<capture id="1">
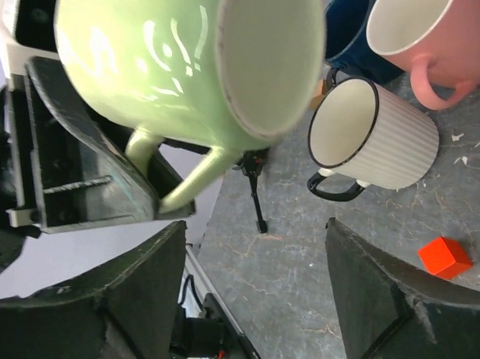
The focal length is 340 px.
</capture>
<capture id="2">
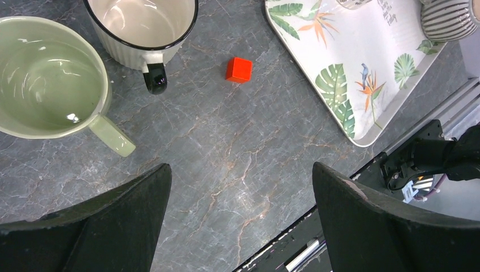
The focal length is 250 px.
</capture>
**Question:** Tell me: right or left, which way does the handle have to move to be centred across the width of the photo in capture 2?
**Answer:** right

